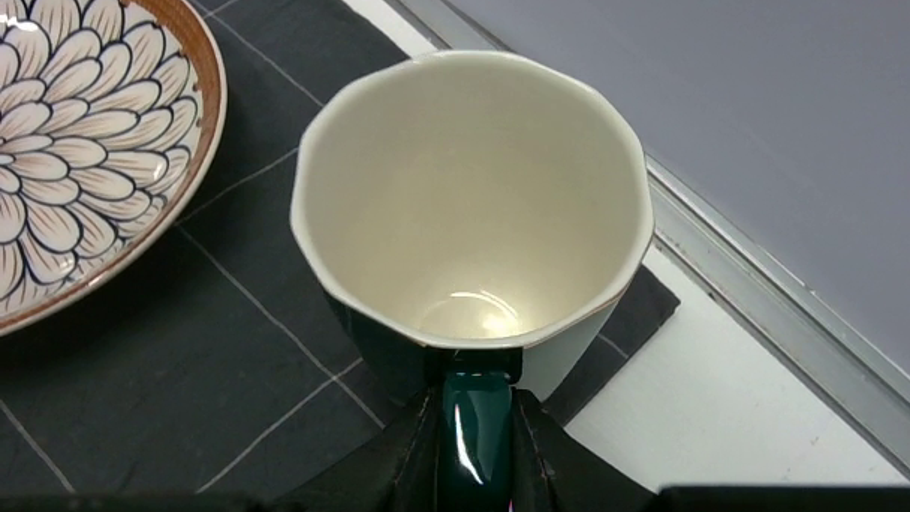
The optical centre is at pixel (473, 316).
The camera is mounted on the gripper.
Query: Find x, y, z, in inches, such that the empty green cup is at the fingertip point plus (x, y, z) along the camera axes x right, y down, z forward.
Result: 0.0, -2.0, 1.1
